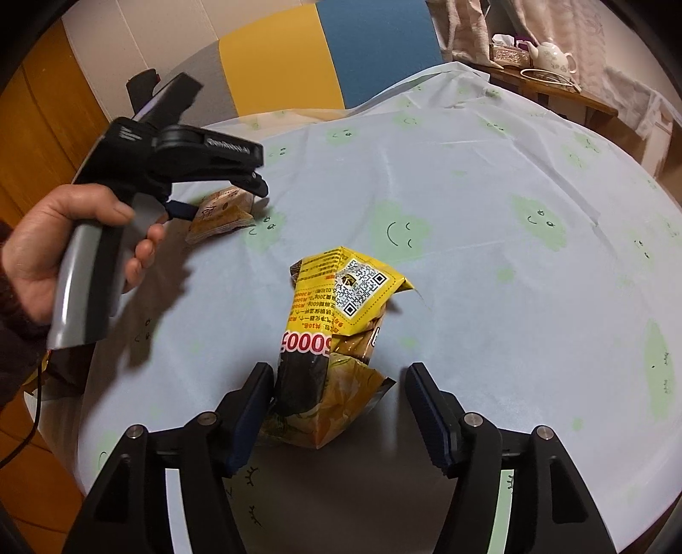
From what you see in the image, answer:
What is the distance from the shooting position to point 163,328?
178 mm

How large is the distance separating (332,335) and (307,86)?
91.0 centimetres

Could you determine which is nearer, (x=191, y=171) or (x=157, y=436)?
(x=157, y=436)

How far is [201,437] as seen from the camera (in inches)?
2.44

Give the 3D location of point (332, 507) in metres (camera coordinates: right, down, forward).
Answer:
(-0.003, 0.093, 0.089)

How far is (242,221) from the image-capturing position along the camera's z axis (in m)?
0.222

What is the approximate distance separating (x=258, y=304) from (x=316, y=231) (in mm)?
74

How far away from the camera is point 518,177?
191 millimetres

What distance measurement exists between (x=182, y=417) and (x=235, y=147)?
7.22 inches

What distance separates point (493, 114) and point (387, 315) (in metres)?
0.377

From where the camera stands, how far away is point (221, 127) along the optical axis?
708 millimetres

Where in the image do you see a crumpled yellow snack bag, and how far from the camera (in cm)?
(336, 336), 11.3 cm

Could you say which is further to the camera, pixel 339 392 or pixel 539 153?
pixel 539 153

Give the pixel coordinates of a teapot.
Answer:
(552, 53)

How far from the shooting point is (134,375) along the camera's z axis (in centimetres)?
15.7

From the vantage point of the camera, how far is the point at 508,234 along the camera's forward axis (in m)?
0.158

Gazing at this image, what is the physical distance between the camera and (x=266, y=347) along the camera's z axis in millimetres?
149

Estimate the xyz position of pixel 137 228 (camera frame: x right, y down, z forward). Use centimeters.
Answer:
(-13.0, -4.5, 12.8)

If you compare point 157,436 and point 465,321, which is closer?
point 157,436
